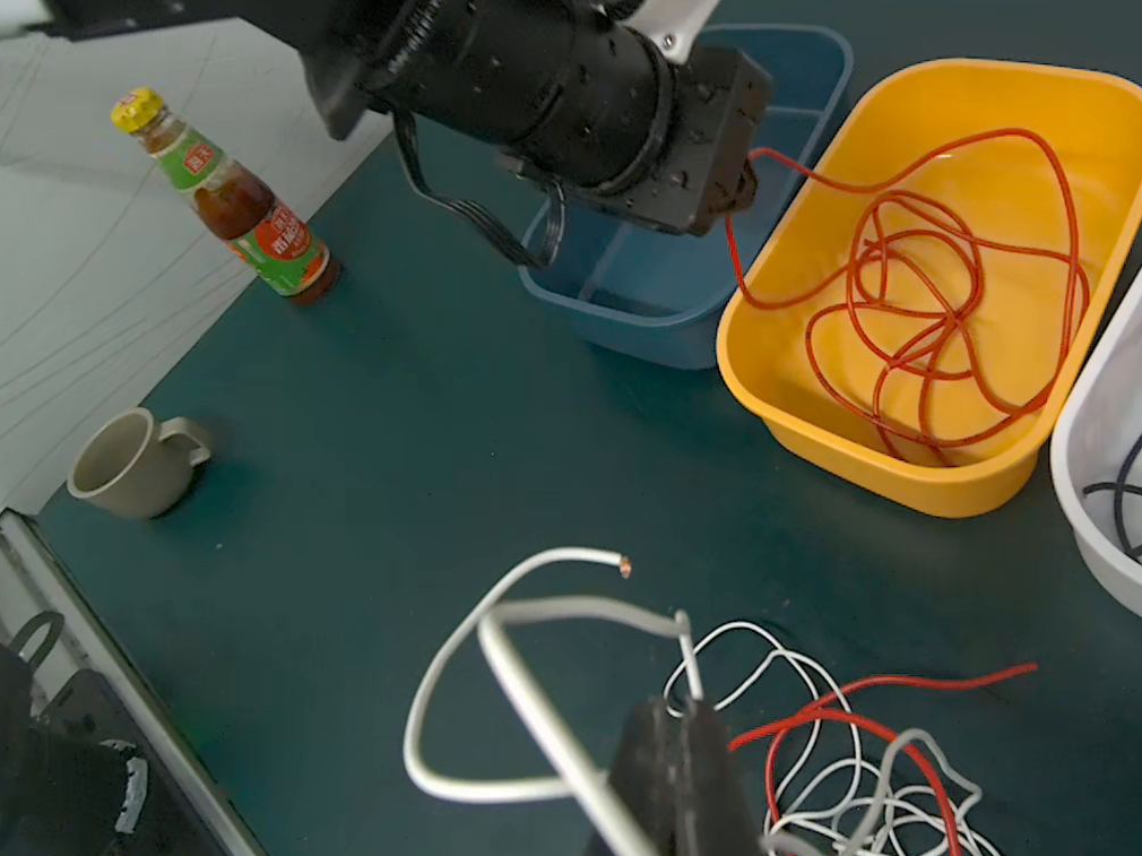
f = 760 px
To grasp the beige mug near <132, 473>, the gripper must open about 7.7 centimetres.
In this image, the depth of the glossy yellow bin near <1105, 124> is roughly 43.0 centimetres.
